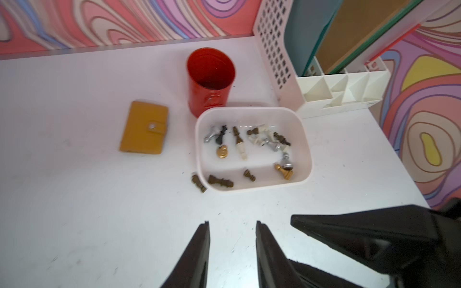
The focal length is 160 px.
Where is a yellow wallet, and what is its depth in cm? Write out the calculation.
Location: (144, 133)
Opposite edges: (139, 152), (151, 103)
Size in the image = √((151 - 139)² + (152 - 103)²) = 50 px
Real size ≈ 10.4 cm
Depth = focal length · real size / size in the image = 160 · 10.4 / 50 = 33.3 cm
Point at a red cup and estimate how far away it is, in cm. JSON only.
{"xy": [210, 66], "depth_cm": 35.2}
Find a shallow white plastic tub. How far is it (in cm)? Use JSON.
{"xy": [281, 118], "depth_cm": 40.2}
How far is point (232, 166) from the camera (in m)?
0.368
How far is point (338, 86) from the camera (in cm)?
44.8
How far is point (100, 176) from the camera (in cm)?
30.7
